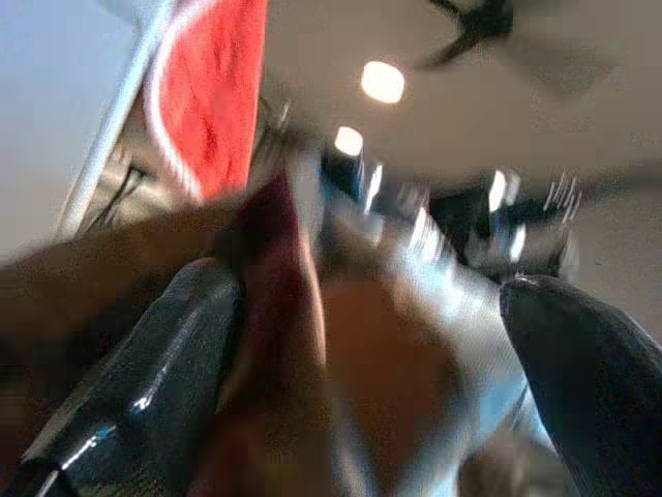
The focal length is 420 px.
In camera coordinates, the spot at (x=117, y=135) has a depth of 11.0 inches.
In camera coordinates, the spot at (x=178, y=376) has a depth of 2.6 inches.
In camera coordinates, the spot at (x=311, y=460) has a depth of 3.1 inches.
